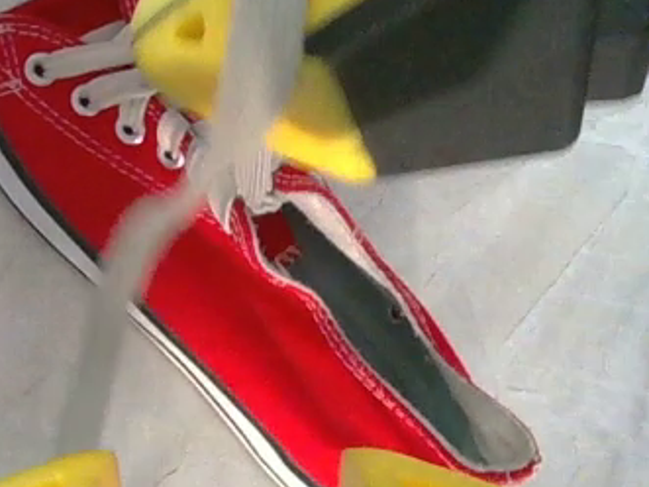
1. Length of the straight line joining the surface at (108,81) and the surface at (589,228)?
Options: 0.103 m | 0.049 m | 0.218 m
0.218 m
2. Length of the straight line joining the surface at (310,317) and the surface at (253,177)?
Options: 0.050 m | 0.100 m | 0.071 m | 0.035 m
0.050 m
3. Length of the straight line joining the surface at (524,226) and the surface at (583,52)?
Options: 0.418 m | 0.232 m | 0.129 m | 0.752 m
0.232 m
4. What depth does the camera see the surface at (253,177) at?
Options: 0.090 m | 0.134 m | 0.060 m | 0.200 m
0.200 m
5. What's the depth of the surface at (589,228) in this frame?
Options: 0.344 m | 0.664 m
0.344 m
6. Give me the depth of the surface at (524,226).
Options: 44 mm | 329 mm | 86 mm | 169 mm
329 mm
